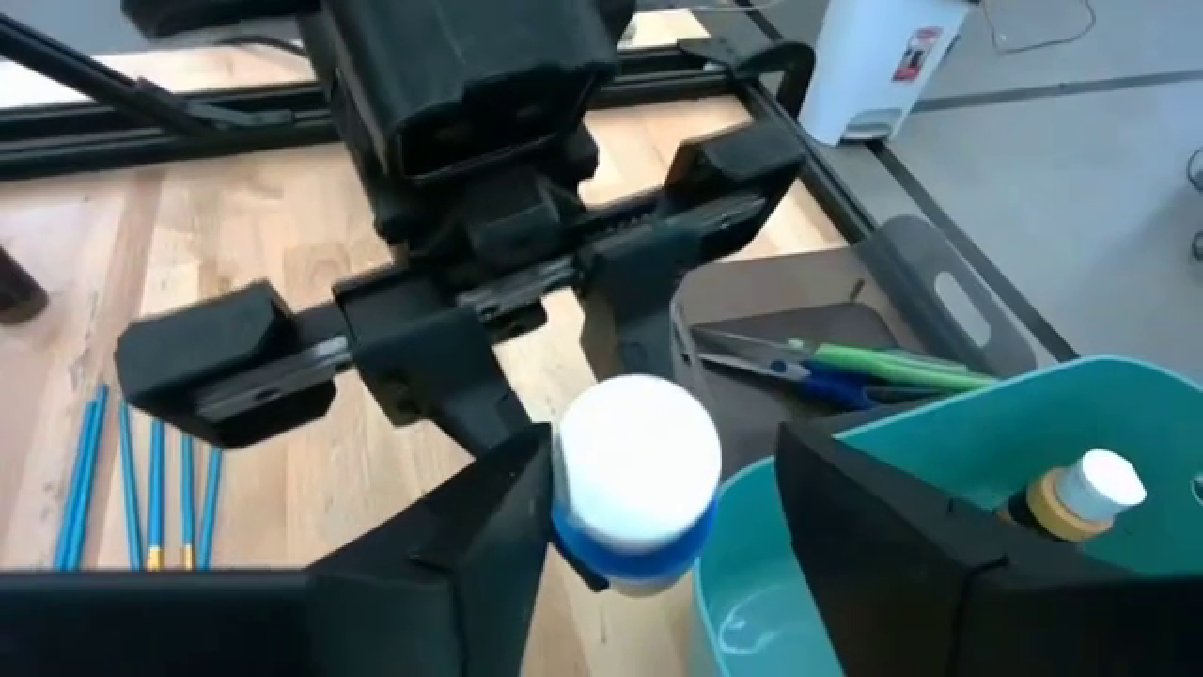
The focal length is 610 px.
(1) right or left: where does the teal bin at (974, 442) have to go to get to the white cap at (636, 435)?
Solution: left
(2) How far should the white cap at (636, 435) move left/right, up/down and forward/back, in the camera's frame, to reach where the paint bottle at (1066, 506) is? Report lengths in cm. Count right and down and forward as positive.
Solution: 21.5, 6.3, 18.6
(3) To be at the teal bin at (974, 442), must the white cap at (636, 435) go farther from the camera or closer to it?
Solution: farther
(4) Is the white cap at (636, 435) too wide for a parallel gripper with a 1 centimetre stroke?
Solution: Yes
